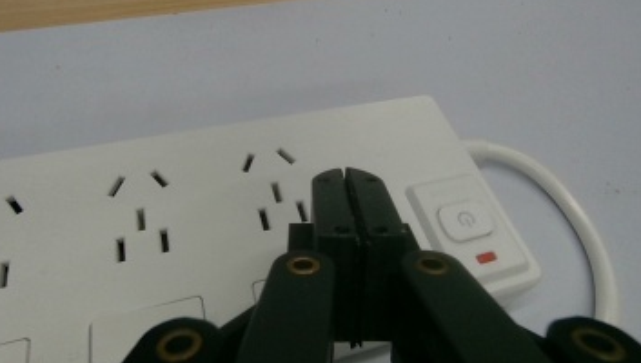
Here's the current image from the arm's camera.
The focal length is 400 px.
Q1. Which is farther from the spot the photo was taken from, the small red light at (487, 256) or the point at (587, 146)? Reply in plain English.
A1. Probably the point at (587, 146).

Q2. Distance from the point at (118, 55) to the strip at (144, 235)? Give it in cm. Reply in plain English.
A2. Estimated: 12.3 centimeters.

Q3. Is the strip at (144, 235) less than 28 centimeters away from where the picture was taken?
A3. Yes

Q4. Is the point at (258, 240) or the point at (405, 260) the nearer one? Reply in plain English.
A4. Looks like the point at (405, 260).

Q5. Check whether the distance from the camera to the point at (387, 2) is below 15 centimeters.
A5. No

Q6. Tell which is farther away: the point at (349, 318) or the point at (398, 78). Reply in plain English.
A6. The point at (398, 78) is deeper.

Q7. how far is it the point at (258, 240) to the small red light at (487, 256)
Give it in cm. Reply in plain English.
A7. Best guess: 7.3 centimeters.

